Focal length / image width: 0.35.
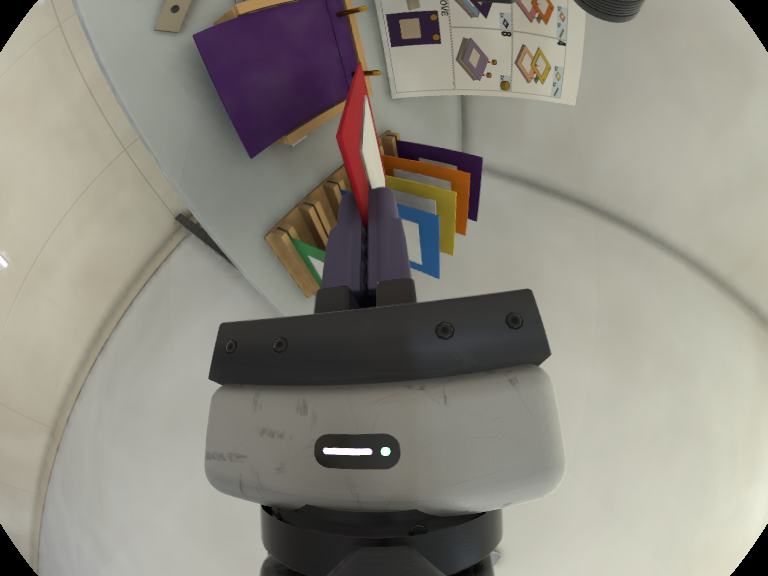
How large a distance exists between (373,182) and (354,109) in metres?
0.037

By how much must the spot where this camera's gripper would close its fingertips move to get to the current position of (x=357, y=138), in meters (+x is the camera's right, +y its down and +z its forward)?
(-0.006, -0.028, -0.029)

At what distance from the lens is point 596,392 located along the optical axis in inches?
12.87

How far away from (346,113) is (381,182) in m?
0.090

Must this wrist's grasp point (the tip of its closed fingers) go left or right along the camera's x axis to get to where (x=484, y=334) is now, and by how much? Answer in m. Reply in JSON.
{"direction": "right", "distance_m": 0.029}

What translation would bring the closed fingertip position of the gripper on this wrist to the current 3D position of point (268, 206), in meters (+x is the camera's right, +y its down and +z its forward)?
(-0.120, -0.055, 0.139)

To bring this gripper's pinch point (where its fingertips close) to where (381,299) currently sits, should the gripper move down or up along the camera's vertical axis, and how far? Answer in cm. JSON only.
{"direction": "down", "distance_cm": 3.6}

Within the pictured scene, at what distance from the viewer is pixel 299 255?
0.303 m

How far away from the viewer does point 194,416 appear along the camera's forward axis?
1.359ft

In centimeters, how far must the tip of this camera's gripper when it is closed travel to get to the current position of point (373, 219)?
2.9

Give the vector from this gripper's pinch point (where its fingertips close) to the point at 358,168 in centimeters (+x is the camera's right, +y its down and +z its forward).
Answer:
(-0.5, -1.1, -3.5)

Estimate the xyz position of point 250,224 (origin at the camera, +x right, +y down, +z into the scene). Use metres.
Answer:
(-0.140, -0.067, 0.256)

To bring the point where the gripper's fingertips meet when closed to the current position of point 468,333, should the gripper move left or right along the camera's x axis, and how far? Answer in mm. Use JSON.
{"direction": "right", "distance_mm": 25}

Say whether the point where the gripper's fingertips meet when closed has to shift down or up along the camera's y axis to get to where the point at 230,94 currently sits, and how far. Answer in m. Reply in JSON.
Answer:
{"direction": "up", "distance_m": 0.108}

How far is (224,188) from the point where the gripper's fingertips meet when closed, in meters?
0.179

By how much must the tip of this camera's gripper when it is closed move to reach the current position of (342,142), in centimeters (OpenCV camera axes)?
(-0.8, -1.0, -5.5)

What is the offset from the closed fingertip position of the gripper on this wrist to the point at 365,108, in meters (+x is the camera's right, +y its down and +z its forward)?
(-0.006, -0.069, 0.003)

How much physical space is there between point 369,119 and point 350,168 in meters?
0.092

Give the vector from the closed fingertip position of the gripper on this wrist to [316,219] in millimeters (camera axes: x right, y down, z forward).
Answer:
(-74, -47, 175)

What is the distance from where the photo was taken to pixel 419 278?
50.8 cm
